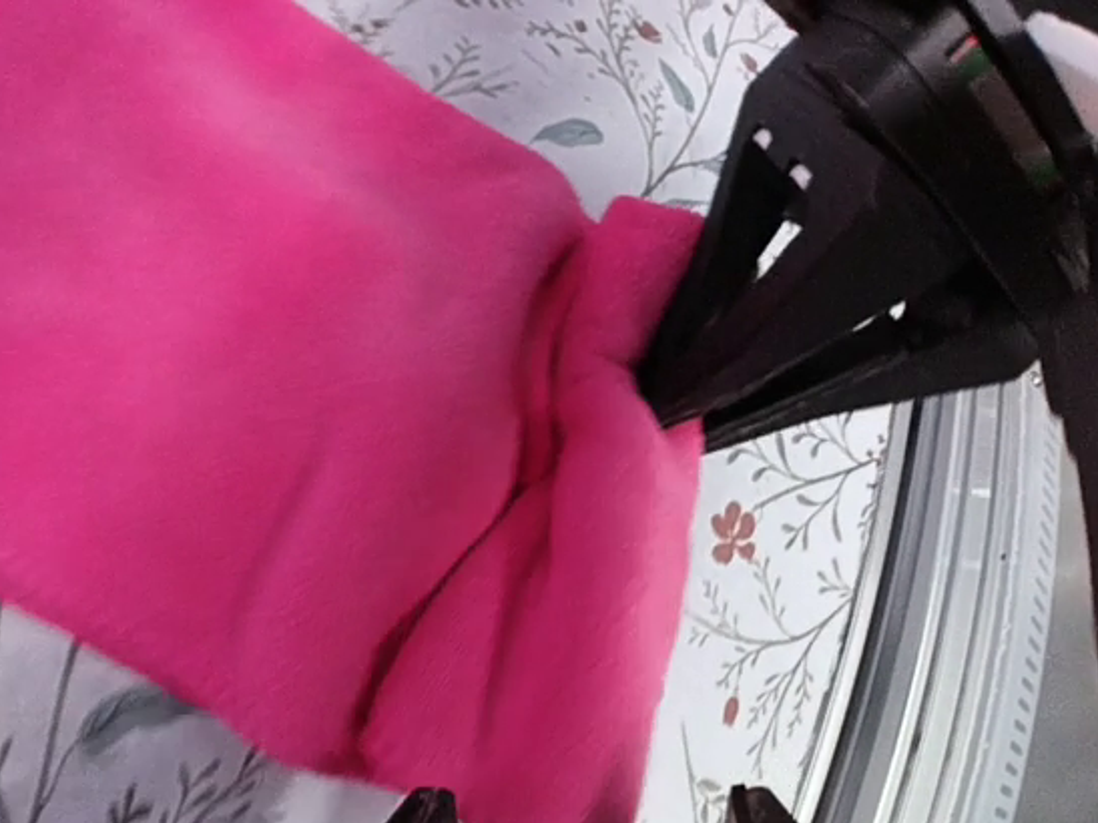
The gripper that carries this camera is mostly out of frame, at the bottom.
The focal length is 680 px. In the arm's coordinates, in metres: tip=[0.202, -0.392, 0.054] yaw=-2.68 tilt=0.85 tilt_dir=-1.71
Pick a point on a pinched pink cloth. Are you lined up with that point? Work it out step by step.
Pinched pink cloth: at (308, 440)
Spot straight below the gripper: (464, 760)
Error right in the picture ≈ -0.037 m
Error up in the picture ≈ 0.063 m
Picture right, in the arm's axes = (cos(yaw), sin(yaw)) = (cos(-2.68), sin(-2.68)) = (-0.895, -0.445)
Picture up, in the arm's axes = (-sin(yaw), cos(yaw)) = (0.445, -0.895)
Move = error right × picture right + error up × picture up = -0.037 × (-0.895, -0.445) + 0.063 × (0.445, -0.895) = (0.061, -0.040) m
Target = tip + move = (0.202, -0.392) + (0.061, -0.040) = (0.263, -0.432) m
Length of the move = √(0.061² + (-0.040)²) = 0.073 m
Lined up (within 0.02 m)? 0.073 ≥ 0.02, so no
